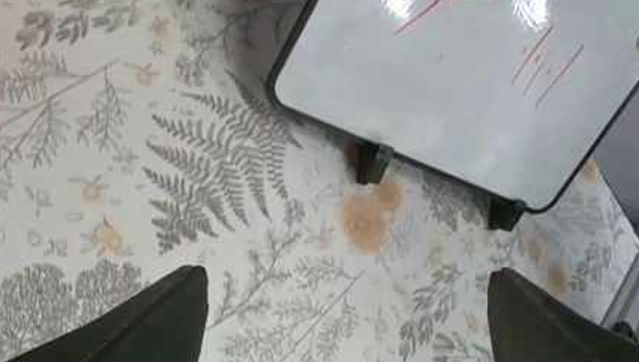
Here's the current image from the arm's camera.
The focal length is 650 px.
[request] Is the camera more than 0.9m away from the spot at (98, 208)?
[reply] No.
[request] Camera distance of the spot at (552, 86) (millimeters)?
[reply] I'd say 506mm.
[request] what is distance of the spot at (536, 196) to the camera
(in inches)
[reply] 22.2in.
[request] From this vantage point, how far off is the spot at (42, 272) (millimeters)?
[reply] The camera is 339mm from the spot at (42, 272).
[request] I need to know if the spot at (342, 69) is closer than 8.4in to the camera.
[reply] No.
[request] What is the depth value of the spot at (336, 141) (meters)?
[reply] Roughly 0.496m from the viewpoint.
